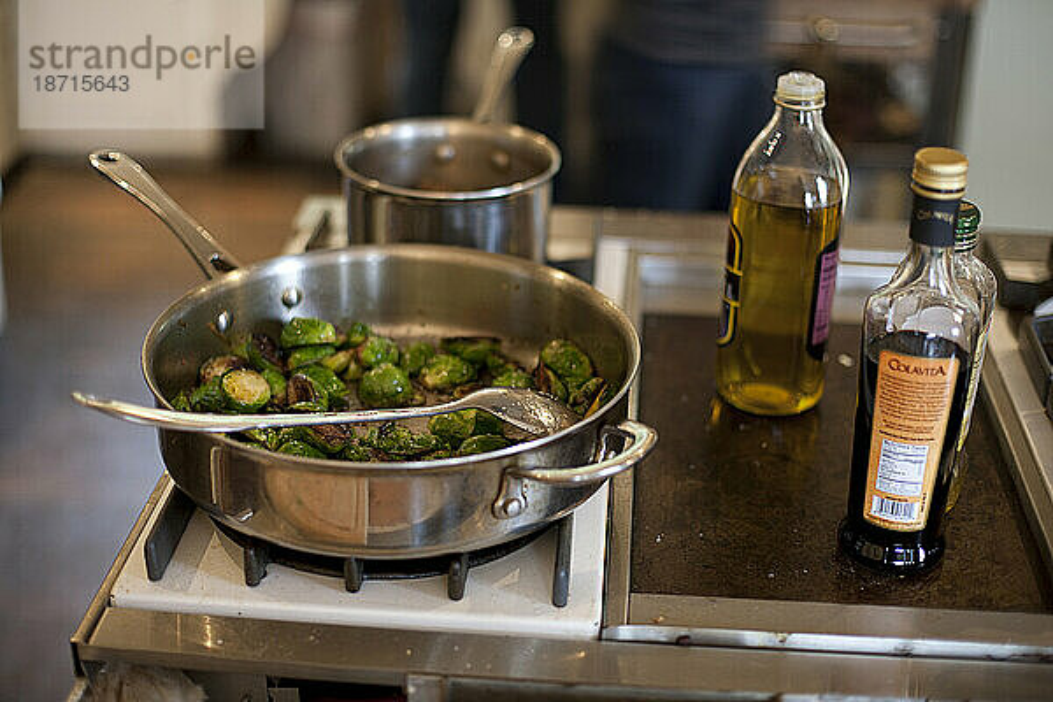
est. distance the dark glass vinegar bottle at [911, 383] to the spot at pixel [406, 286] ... 44 cm
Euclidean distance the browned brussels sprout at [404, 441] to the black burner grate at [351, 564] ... 11 cm
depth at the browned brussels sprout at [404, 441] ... 126 cm
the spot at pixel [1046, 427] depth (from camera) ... 134 cm
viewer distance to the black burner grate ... 117 cm
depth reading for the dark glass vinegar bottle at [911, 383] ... 116 cm
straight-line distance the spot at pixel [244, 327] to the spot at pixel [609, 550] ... 33 cm
